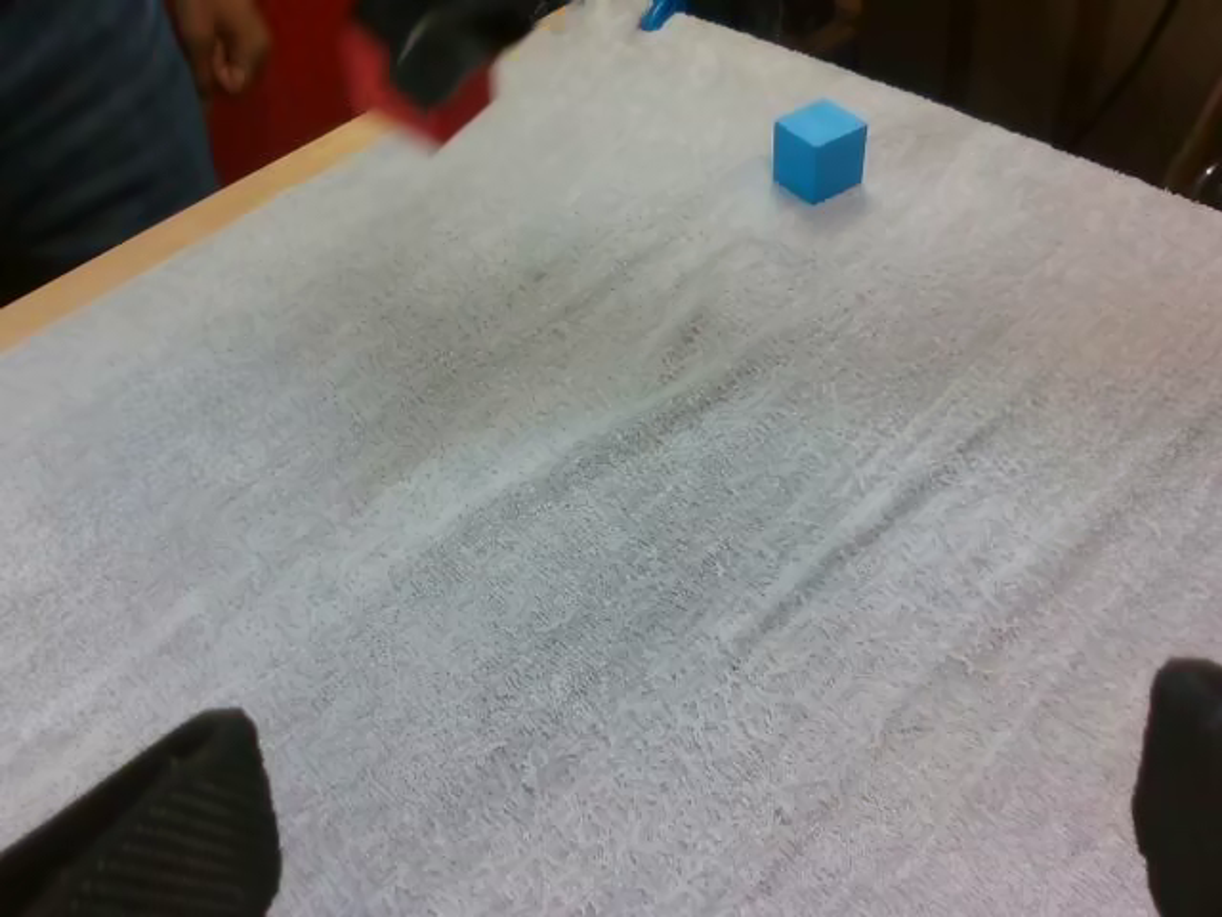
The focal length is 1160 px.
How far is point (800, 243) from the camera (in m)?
0.679
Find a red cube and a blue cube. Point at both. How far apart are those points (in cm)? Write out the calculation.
Red cube: at (459, 109), depth ≈ 42.9 cm
Blue cube: at (818, 149), depth ≈ 67.9 cm
Offset in the image plane ≈ 18.0 cm
Depth offset = 67.9 - 42.9 = 25.0 cm
Total distance = sqrt(offset in the image plane^2 + depth offset^2) = sqrt(18.0^2 + 25.0^2) = 30.8 cm
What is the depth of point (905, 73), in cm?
195.1
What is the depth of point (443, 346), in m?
0.638
